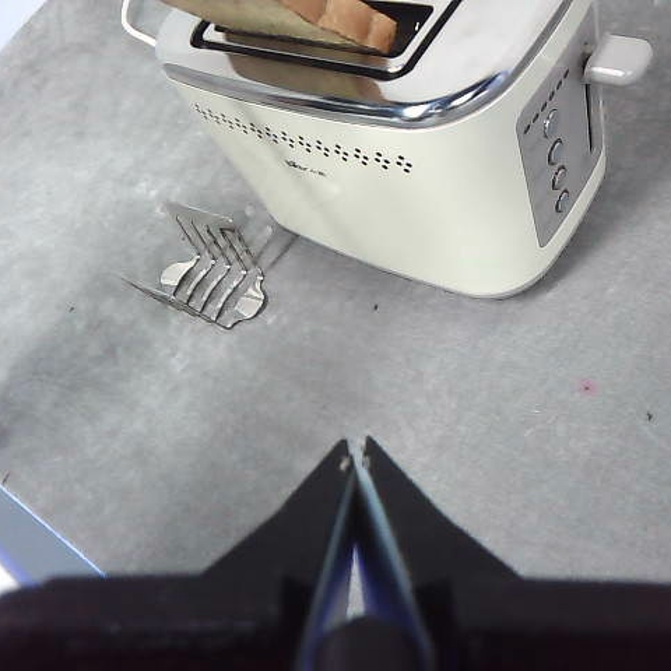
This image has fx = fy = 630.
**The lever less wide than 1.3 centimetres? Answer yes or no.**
No.

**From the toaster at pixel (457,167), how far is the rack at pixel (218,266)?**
28.7 centimetres.

